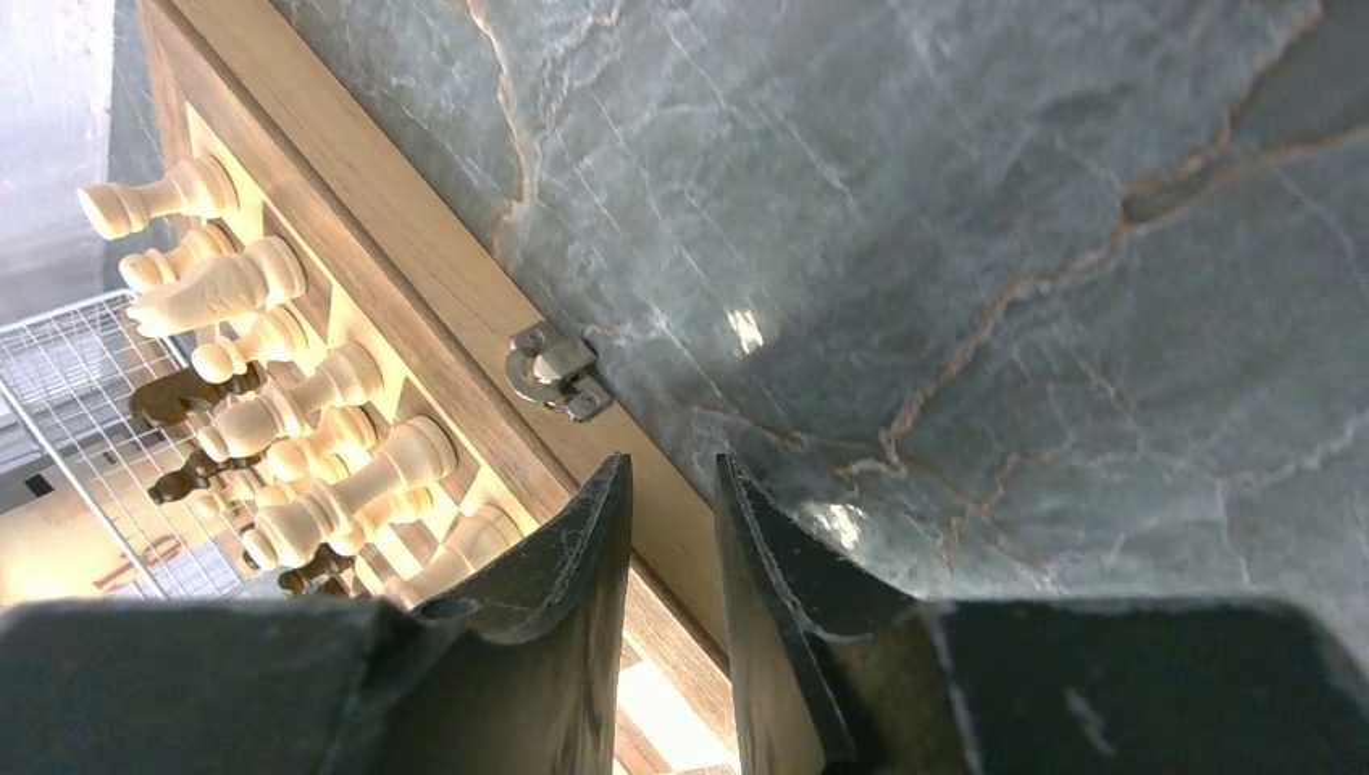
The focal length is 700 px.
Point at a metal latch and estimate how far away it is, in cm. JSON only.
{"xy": [549, 362], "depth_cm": 15.4}
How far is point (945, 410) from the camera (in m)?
0.111
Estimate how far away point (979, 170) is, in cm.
9.1
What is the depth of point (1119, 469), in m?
0.098
